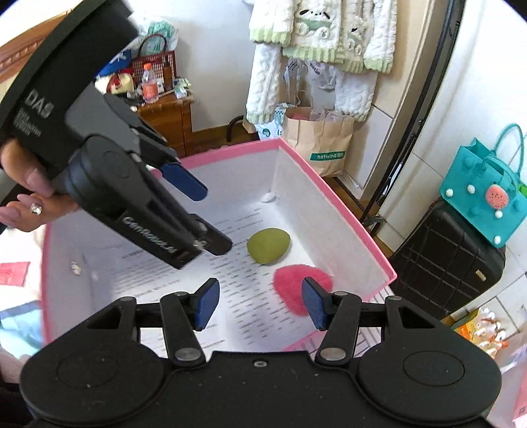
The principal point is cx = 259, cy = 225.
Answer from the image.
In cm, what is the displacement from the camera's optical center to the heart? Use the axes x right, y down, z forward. (3.3, 6.1, 25.5)
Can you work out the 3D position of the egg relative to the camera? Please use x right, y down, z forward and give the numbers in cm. (1.1, 1.9, 28.4)
